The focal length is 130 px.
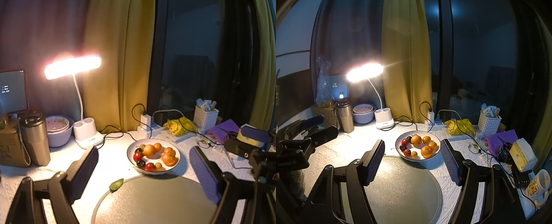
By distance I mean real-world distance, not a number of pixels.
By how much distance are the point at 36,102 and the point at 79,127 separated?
0.228 meters

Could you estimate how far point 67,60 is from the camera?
0.270 meters

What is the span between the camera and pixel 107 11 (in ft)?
1.115

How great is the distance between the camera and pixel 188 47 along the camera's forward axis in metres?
0.648

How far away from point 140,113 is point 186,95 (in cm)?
35.7

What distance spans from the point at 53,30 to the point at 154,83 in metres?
0.505

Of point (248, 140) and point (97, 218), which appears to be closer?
point (97, 218)

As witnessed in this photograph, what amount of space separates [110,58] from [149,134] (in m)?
0.341

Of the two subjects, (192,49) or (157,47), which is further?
(192,49)

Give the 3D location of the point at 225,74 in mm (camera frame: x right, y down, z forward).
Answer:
(721, -315, 891)

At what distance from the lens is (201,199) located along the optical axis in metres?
0.259

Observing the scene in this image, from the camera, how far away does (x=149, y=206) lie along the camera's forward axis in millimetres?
255

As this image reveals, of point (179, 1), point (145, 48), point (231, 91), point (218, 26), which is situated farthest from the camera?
point (231, 91)

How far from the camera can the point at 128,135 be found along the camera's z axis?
577mm

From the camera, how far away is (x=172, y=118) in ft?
2.074

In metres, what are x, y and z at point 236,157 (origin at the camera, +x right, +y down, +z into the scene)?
(0.377, 0.177, 0.384)

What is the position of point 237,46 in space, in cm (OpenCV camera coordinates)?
(81.2, -54.2, 77.1)

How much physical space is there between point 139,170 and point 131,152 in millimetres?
89

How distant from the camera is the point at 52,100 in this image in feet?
1.545

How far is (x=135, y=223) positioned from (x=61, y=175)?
0.243m

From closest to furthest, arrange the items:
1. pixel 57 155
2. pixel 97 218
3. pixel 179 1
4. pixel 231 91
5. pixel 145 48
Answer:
pixel 97 218 < pixel 57 155 < pixel 145 48 < pixel 179 1 < pixel 231 91

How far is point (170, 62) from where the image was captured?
2.070 ft

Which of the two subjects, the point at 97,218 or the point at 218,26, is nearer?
the point at 97,218
